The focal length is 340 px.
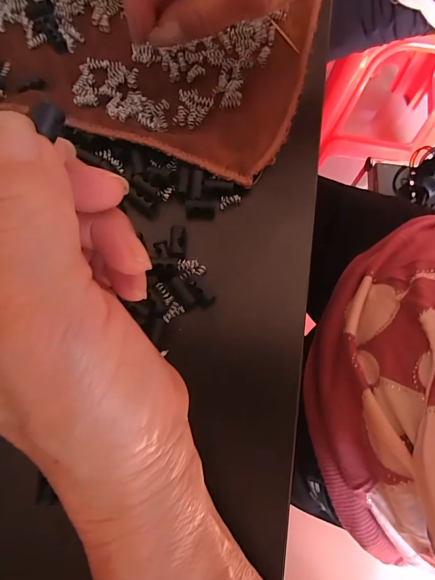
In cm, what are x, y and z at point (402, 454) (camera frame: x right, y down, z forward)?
(13.5, 12.1, 25.0)

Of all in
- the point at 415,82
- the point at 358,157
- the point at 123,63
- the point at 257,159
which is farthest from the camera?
the point at 415,82

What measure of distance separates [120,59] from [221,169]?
0.390 ft

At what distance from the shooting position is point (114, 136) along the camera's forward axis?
0.213 meters

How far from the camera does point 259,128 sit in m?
0.229

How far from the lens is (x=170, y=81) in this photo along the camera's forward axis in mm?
242

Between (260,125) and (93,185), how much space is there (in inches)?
6.06

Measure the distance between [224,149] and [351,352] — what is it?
19.4 centimetres

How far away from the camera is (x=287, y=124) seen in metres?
0.235

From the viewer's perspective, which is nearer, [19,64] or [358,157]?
[19,64]

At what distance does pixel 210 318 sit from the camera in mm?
399

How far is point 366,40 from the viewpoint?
2.224ft

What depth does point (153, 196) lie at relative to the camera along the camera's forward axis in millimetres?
208

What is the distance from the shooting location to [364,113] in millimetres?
1352

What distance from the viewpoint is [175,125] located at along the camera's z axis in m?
0.229

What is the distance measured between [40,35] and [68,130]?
93 mm

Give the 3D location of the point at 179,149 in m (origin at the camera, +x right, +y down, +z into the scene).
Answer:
(-0.023, -0.087, 0.211)

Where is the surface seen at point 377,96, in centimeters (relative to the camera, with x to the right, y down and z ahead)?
(59.8, -72.5, 127.8)

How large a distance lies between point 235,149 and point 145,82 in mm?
86

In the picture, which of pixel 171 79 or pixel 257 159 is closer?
pixel 257 159

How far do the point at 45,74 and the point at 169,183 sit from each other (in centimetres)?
12.8

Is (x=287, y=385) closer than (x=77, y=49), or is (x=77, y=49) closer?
(x=77, y=49)

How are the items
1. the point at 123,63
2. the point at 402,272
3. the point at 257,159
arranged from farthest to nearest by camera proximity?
the point at 402,272 > the point at 123,63 > the point at 257,159
